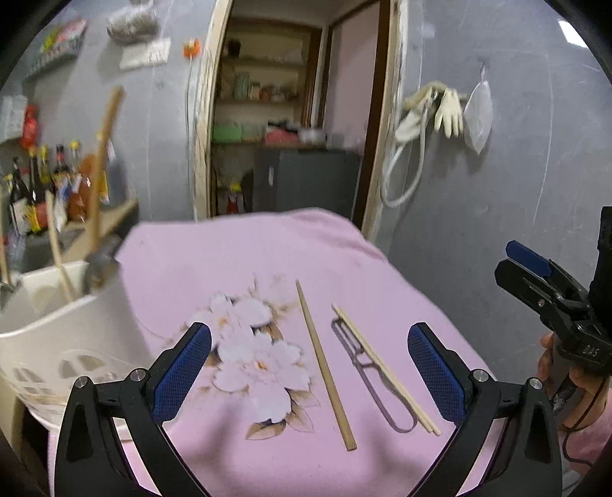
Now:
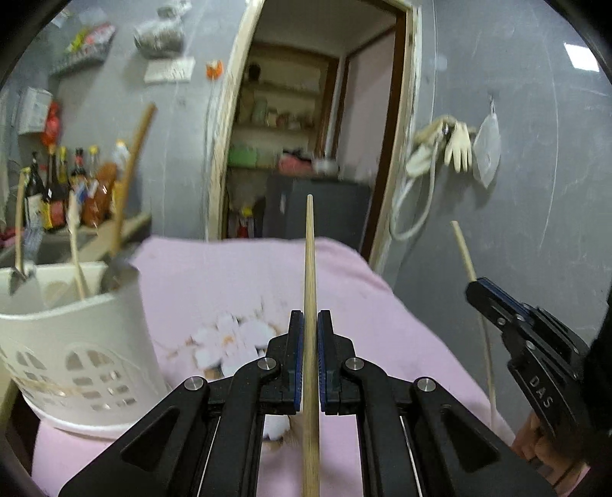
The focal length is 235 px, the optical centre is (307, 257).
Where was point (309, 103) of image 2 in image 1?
[292, 74]
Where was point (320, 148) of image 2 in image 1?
[306, 118]
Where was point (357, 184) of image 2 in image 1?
[345, 151]
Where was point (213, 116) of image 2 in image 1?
[193, 94]
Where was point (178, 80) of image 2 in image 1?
[154, 62]
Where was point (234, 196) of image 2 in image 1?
[221, 172]
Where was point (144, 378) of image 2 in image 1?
hidden
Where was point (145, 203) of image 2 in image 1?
[131, 190]
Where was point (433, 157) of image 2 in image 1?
[423, 124]
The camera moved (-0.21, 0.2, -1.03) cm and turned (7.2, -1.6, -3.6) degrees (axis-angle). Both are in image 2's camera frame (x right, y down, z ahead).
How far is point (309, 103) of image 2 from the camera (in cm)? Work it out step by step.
Same point in image 1: (292, 74)
Lens distortion: too large to triangulate
Depth by eye ~ 184.8 cm
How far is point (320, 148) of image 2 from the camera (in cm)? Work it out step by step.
Same point in image 1: (306, 118)
Lens distortion: too large to triangulate
Depth by eye ~ 190.8 cm
